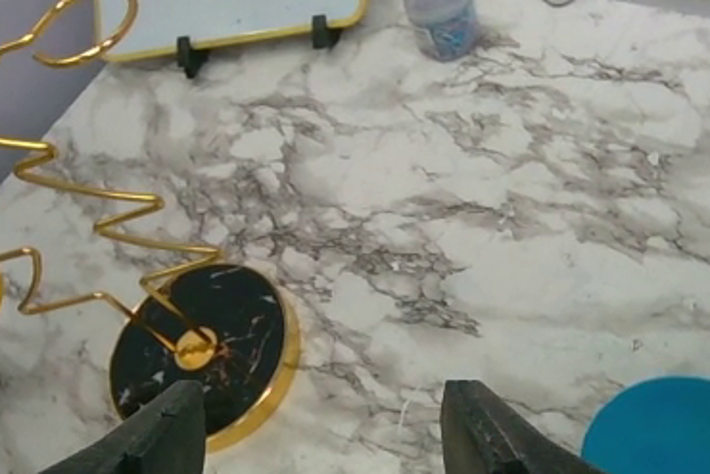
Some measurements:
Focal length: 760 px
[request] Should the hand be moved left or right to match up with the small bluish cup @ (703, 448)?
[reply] With the gripper as reference, the small bluish cup @ (703, 448) sits to the right.
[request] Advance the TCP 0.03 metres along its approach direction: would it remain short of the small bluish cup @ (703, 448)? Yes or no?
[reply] Yes
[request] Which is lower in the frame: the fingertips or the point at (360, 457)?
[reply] The point at (360, 457) is lower in the frame.
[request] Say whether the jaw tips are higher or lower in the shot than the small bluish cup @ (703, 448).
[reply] In the shot, the jaw tips appear higher than the small bluish cup @ (703, 448).
